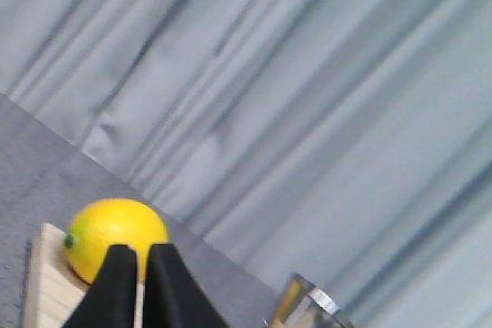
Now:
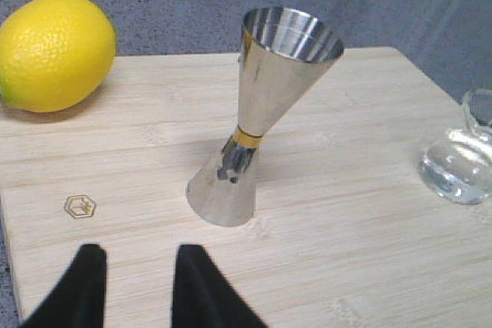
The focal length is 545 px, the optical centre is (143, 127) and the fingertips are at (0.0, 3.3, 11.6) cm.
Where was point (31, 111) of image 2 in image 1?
[74, 275]
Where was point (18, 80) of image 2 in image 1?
[94, 239]
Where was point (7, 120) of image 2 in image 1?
[56, 270]
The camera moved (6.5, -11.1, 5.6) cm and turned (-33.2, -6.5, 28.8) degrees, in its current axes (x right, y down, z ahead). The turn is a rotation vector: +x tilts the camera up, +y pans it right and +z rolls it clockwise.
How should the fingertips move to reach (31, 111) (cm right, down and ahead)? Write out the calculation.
Same point in image 1: (74, 275)
Lens distortion: small
Without the rotation = (74, 275) rotated by (33.2, 6.5, -28.8) degrees = (135, -37)
Parallax in y = -37 − 111 = -148 px
Pixels from centre = -37 − 127 = -164 px
Depth = (focal length × move down − pixels from centre × move ahead) / parallax = (545 × (-11.1) − (-164) × 5.6) / (-148) = (-6049.5 − (-918.4)) / (-148) = -5131.1 / (-148) = 34.7 cm
Right of the camera = (x − centre x) × depth / focal length = (31 − 143) × 34.7 / 545 = -7.1 cm
Down from the camera = (y − centre y) × depth / focal length = (111 − 127) × 34.7 / 545 = -1.0 cm
Offset = (right, down, depth) − fingertips = (-7.1, -1.0, 34.7) − (0.0, 3.3, 11.6) = (-7.1, -4.3, 23.1) cm
Between the fingers? no
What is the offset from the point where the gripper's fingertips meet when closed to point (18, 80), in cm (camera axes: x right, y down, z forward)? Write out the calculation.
Same point in image 1: (94, 239)
Lens distortion: small
Without the rotation = (94, 239) rotated by (33.2, 6.5, -28.8) degrees = (134, -80)
Parallax in y = -80 − 80 = -160 px
Pixels from centre = -80 − 127 = -207 px
Depth = (focal length × move down − pixels from centre × move ahead) / parallax = (545 × (-11.1) − (-207) × 5.6) / (-160) = (-6049.5 − (-1159.2)) / (-160) = -4890.3 / (-160) = 30.6 cm
Right of the camera = (x − centre x) × depth / focal length = (18 − 143) × 30.6 / 545 = -7.0 cm
Down from the camera = (y − centre y) × depth / focal length = (80 − 127) × 30.6 / 545 = -2.6 cm
Offset = (right, down, depth) − fingertips = (-7.0, -2.6, 30.6) − (0.0, 3.3, 11.6) = (-7.0, -5.9, 19.0) cm
Between the fingers? no
